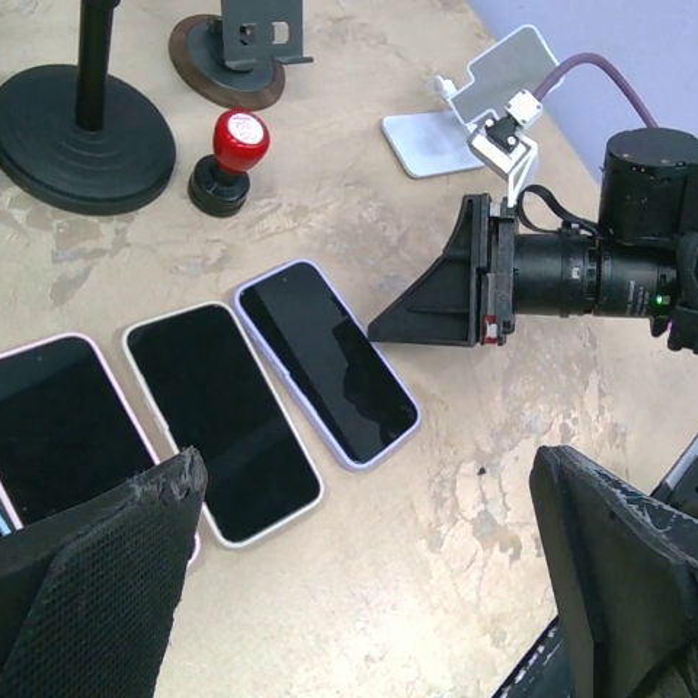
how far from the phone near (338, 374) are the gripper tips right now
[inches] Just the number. 11.7
